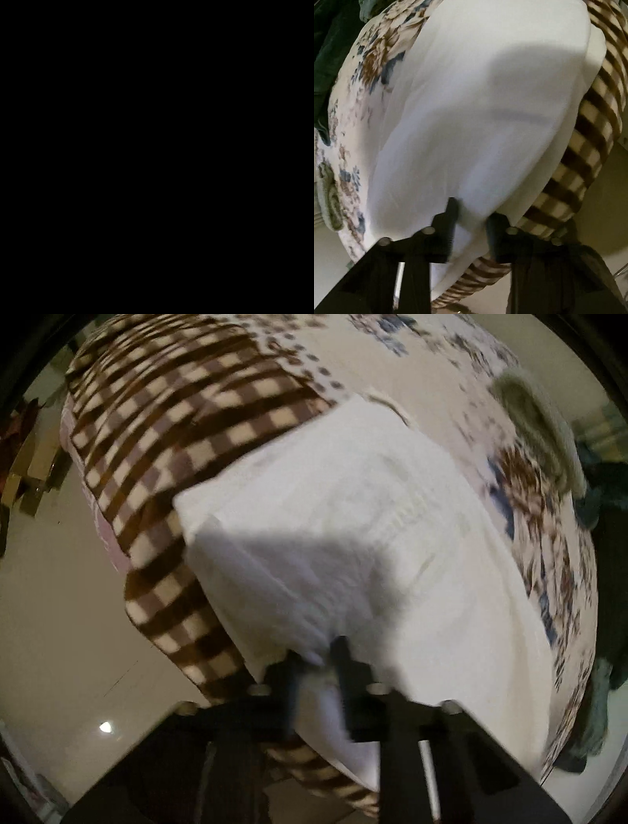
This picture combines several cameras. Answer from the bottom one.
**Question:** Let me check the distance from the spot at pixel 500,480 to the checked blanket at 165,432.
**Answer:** Measured point to point, the spot at pixel 500,480 and the checked blanket at 165,432 are 0.338 m apart.

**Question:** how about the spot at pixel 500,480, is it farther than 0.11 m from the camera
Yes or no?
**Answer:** Yes

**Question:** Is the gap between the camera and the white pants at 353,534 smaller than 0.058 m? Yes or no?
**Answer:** No

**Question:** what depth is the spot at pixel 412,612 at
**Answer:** The range from the camera to the spot at pixel 412,612 is 0.139 m.

